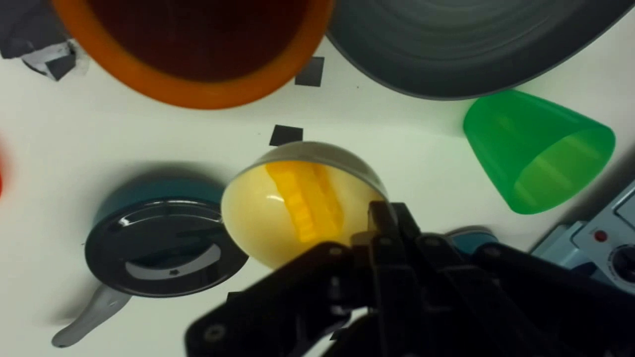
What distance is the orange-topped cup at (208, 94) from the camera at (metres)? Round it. 0.13 metres
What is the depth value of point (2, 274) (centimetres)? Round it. 27 centimetres
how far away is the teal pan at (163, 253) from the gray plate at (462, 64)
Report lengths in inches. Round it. 10 inches
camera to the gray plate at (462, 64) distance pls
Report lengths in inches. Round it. 10 inches
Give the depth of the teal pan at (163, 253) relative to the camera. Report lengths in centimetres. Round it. 26 centimetres
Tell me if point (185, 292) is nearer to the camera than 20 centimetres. No
